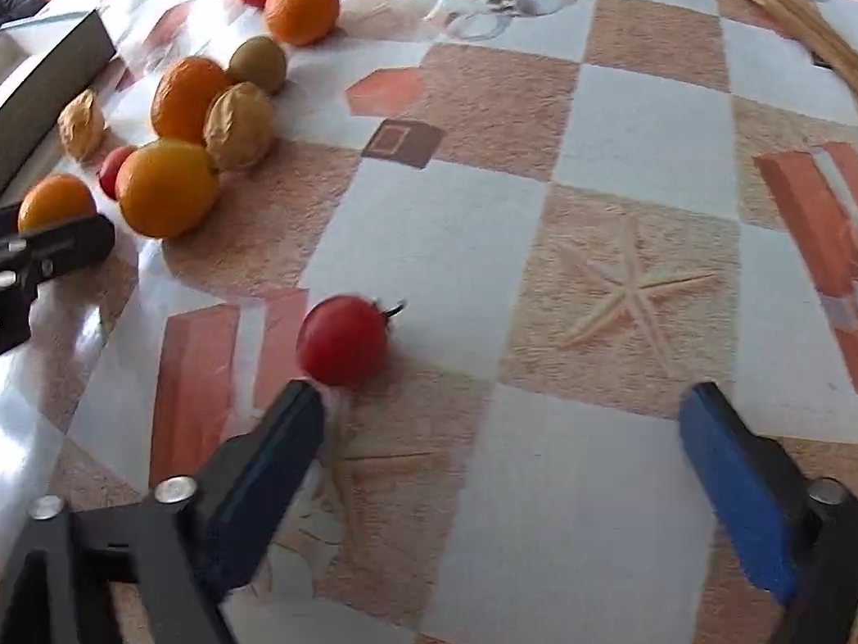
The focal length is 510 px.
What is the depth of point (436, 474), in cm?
11.0
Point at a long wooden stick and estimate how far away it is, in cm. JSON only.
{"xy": [824, 47], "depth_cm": 18.8}
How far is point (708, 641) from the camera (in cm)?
8.3
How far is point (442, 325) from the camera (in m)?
0.13
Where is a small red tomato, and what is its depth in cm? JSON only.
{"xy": [342, 342], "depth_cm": 11.2}
